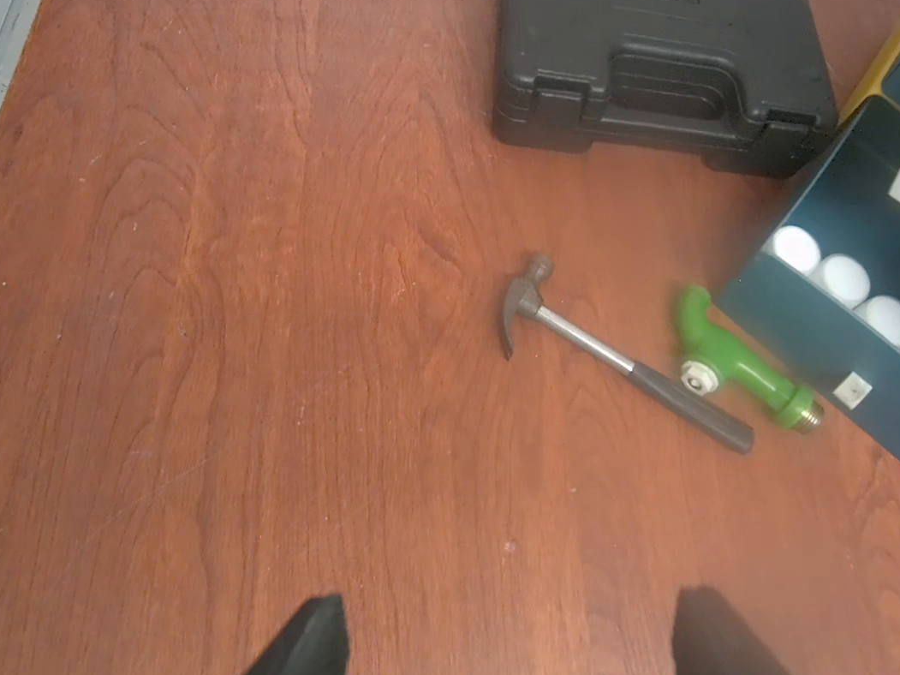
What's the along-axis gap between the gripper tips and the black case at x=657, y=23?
about 36.0 cm

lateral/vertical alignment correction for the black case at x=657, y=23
right: 9.6 cm, then up: 5.8 cm

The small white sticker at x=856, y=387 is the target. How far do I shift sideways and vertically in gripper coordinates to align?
right: 20.0 cm, then down: 11.7 cm

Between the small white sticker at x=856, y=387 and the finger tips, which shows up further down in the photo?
the finger tips

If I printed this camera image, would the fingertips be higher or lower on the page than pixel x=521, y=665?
higher

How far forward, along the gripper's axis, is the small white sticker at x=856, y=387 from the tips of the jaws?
about 21.3 cm

